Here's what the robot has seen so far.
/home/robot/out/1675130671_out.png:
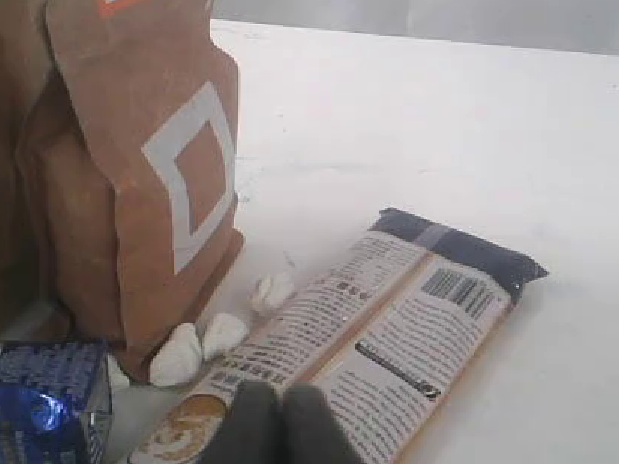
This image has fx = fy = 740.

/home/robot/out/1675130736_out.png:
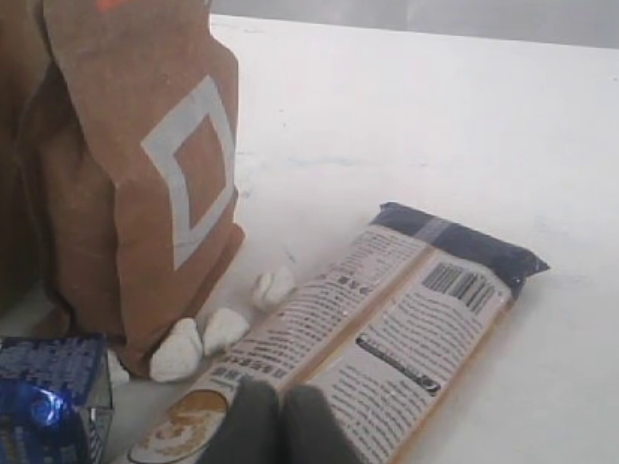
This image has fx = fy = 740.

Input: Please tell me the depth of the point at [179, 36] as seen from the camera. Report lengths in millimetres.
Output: Approximately 317mm
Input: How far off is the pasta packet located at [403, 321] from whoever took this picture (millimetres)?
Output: Approximately 353mm
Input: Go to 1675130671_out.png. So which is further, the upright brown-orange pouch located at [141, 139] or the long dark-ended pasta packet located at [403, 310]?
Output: The long dark-ended pasta packet
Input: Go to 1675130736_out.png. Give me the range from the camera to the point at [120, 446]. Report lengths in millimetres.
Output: Approximately 314mm
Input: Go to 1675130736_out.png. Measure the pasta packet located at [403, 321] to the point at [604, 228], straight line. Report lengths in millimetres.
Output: Approximately 188mm
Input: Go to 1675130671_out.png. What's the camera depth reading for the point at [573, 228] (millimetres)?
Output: Approximately 477mm
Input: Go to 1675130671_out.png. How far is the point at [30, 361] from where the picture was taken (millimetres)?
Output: Approximately 281mm
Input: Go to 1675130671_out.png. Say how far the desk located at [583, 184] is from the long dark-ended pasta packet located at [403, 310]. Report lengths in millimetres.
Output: Approximately 223mm
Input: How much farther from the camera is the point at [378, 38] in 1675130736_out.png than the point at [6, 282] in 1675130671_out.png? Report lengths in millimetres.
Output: 341mm
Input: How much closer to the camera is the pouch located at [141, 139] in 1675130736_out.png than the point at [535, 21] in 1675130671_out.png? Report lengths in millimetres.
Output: 497mm
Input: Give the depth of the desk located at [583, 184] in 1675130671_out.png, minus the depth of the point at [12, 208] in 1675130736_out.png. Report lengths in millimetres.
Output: 155mm
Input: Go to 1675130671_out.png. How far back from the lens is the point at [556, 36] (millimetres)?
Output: Approximately 799mm
